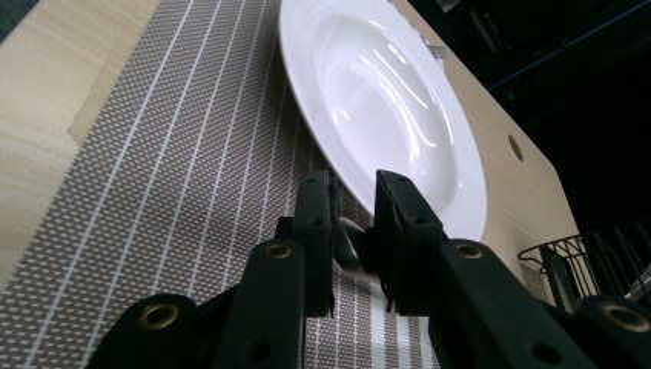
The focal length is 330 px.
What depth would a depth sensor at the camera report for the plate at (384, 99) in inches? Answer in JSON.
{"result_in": 10.7}

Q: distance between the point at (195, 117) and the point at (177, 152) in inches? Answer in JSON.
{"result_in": 0.8}

